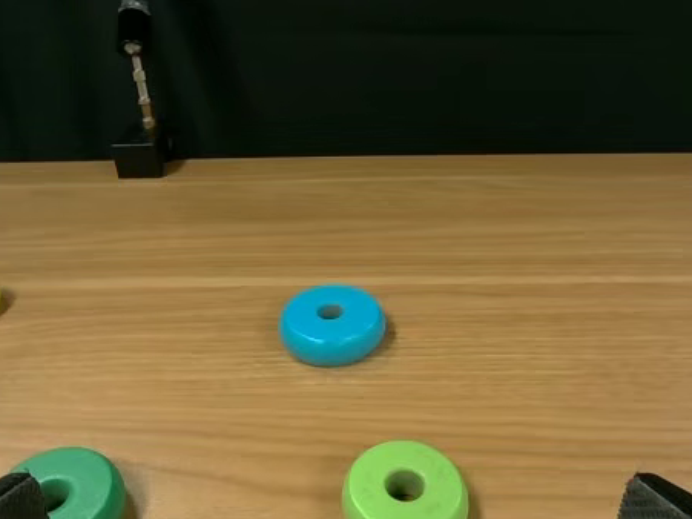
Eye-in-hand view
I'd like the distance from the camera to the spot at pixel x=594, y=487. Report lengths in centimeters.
It's 27.0 cm away.
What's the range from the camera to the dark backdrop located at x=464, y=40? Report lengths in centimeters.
About 65.1 cm from the camera.
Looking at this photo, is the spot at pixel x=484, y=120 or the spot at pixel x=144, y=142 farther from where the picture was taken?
Probably the spot at pixel x=484, y=120.
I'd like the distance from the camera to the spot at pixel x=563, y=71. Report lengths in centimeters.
It's about 65.9 cm away.
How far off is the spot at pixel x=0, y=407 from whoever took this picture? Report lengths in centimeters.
31.9 cm from the camera.
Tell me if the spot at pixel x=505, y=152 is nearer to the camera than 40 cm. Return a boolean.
False
